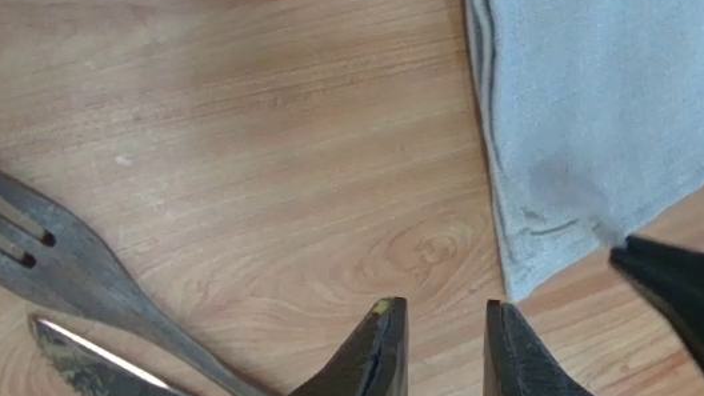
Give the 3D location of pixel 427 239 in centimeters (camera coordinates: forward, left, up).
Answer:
(29.8, -2.7, -1.4)

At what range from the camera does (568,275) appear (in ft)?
1.129

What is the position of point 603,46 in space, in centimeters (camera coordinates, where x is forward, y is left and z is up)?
(31.6, -9.4, 5.7)

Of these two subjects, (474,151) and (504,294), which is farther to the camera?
(504,294)

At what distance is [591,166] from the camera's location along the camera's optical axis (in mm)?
331

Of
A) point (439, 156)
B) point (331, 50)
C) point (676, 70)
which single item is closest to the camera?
point (331, 50)

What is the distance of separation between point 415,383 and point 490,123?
98 mm

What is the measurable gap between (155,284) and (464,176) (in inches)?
4.35

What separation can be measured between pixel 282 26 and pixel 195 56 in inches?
1.05

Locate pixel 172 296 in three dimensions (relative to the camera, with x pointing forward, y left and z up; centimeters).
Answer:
(25.4, 5.0, -2.8)

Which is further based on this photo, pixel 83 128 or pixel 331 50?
pixel 331 50

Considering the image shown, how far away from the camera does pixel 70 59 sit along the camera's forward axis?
0.721 ft

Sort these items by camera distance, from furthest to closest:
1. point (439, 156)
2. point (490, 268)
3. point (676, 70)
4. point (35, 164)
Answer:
1. point (676, 70)
2. point (490, 268)
3. point (439, 156)
4. point (35, 164)

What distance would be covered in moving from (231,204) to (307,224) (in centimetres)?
2.7

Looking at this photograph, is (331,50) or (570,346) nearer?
(331,50)

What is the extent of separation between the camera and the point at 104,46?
0.223 metres

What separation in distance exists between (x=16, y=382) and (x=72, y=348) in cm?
1.6

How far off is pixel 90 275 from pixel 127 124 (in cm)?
4.1

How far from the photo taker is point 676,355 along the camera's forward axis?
1.323ft

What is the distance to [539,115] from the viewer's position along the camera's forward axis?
308mm

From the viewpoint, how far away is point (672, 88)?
34.5 centimetres

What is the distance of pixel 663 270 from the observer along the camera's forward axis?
0.877 ft

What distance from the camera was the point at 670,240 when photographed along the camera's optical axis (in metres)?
0.374
